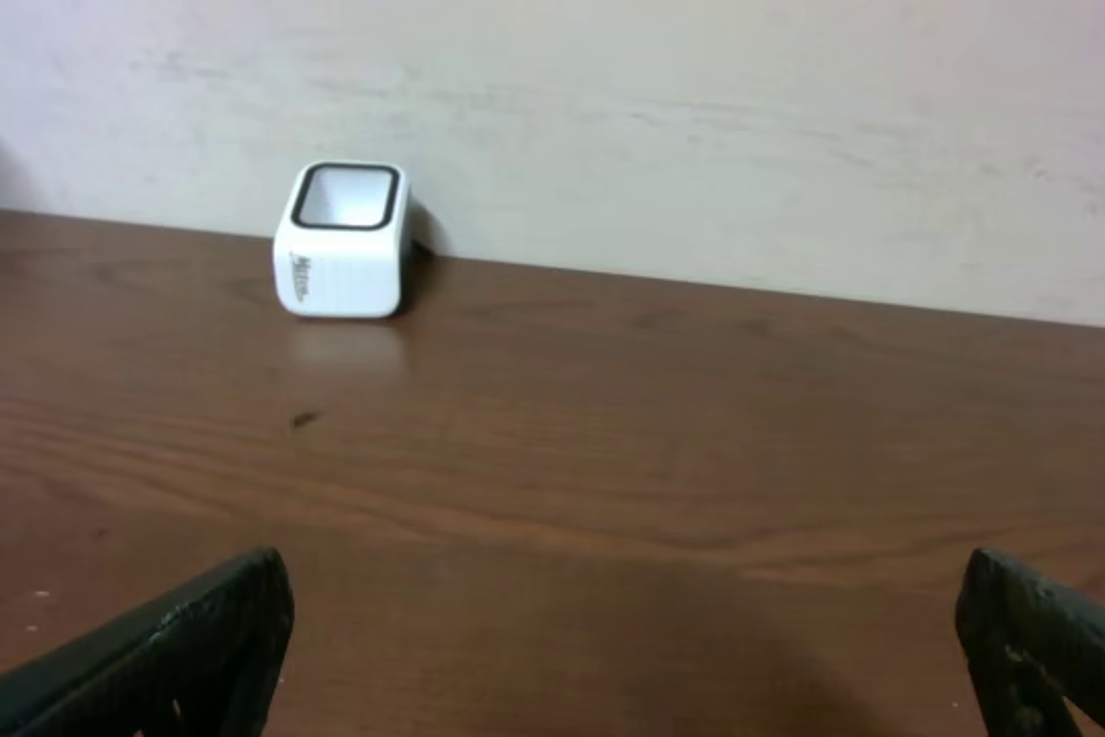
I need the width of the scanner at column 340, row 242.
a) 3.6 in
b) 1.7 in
a) 3.6 in
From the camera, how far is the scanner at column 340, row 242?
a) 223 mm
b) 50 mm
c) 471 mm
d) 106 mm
c) 471 mm
